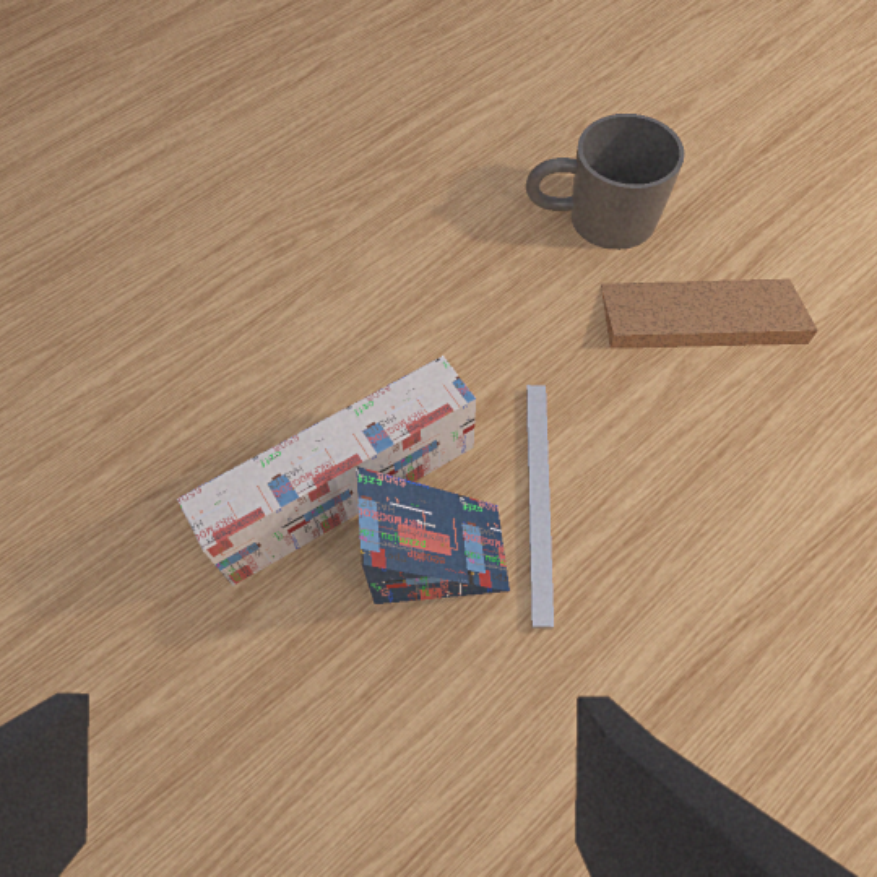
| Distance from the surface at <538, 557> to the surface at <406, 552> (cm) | 8.7 |
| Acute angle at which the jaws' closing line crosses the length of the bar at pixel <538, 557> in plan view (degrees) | 88 |
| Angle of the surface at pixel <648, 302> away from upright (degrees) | 75 |
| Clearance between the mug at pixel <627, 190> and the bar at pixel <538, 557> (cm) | 12.9 |
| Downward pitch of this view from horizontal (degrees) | 62 |
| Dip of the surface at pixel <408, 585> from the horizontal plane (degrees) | 90 |
